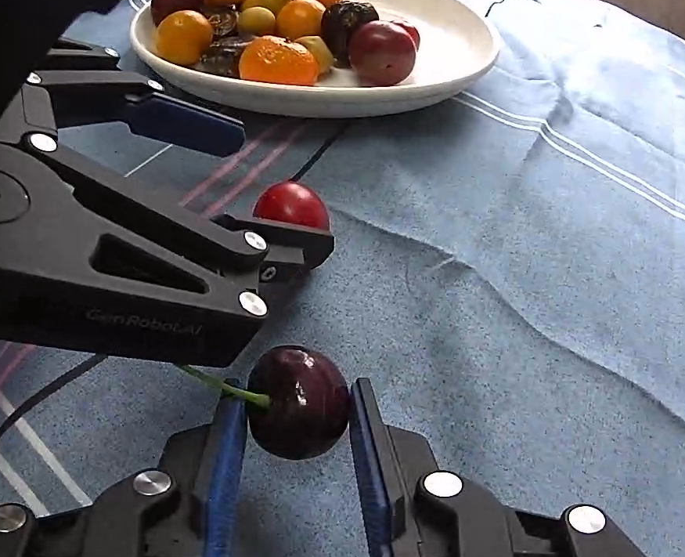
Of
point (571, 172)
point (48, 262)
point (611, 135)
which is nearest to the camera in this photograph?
point (48, 262)

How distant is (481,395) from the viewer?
156mm

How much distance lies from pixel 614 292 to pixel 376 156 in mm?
134

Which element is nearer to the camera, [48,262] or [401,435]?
[48,262]

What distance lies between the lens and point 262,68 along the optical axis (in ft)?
0.771

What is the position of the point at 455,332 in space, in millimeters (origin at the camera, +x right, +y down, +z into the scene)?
(41, 19, 170)

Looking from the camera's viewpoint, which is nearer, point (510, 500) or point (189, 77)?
point (510, 500)

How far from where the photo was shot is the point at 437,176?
0.233 meters

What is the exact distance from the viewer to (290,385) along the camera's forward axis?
113 mm

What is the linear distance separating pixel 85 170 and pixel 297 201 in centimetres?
8.8

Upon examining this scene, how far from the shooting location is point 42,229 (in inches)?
3.05

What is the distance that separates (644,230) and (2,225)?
276 mm

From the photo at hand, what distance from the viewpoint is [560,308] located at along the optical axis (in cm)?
18.7

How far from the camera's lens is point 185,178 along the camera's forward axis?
220 mm

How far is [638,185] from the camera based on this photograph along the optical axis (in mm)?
254

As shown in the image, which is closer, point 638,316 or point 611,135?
point 638,316

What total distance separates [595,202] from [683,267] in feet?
0.204

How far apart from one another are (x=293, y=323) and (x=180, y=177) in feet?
0.333

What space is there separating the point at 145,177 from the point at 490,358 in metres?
0.175

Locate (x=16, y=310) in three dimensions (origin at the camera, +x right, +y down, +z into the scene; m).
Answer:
(-0.060, 0.006, 0.075)

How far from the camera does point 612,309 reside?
0.618 ft

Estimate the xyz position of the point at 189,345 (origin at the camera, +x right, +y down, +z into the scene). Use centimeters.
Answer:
(-3.4, 1.5, 10.3)

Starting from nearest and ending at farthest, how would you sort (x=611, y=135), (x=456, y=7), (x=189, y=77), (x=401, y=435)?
(x=401, y=435)
(x=189, y=77)
(x=611, y=135)
(x=456, y=7)
